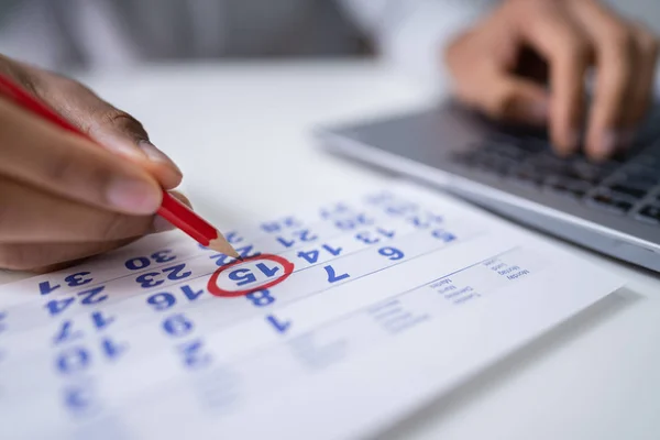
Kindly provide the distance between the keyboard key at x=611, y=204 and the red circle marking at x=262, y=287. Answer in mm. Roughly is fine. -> 136
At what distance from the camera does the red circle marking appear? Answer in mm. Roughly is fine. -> 203
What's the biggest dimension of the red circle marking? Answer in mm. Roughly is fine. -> 28
